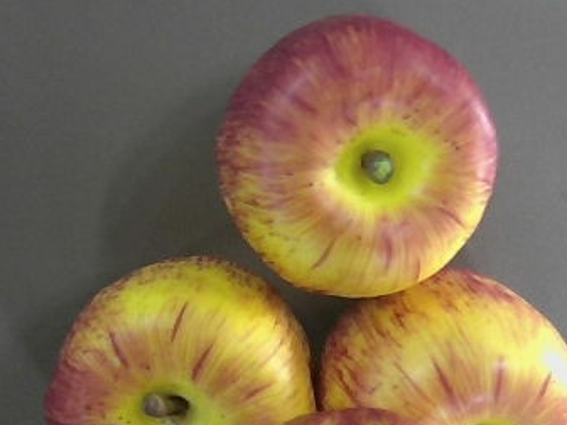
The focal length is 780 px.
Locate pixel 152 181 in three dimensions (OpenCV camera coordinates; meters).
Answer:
(-0.040, -0.010, 0.237)

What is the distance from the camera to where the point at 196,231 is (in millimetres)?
241

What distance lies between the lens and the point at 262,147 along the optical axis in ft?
0.599

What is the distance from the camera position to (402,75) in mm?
180

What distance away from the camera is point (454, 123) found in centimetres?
18.4

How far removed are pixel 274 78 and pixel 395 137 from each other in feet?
0.105

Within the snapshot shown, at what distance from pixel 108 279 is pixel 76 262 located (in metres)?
0.011

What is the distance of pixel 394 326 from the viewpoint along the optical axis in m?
0.200

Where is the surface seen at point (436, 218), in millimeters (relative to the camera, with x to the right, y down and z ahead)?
(37, 1, 189)

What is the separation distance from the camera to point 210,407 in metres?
0.197

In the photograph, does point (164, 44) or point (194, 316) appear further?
point (164, 44)

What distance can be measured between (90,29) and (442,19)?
0.106 m

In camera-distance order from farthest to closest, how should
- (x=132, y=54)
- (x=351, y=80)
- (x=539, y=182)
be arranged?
(x=539, y=182) → (x=132, y=54) → (x=351, y=80)

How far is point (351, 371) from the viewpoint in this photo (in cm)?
20.1

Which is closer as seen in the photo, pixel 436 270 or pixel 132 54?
pixel 436 270

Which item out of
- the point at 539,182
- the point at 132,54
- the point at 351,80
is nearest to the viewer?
the point at 351,80

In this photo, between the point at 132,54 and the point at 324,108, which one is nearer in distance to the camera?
the point at 324,108

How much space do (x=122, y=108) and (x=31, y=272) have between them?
2.23 inches

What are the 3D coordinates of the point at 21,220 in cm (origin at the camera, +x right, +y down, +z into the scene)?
(-7.8, 0.2, 23.5)

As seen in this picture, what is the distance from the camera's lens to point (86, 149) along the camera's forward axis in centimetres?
23.3

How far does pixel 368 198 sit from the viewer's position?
188mm

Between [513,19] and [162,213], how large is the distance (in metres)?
0.124

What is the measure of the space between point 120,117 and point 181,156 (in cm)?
2.1
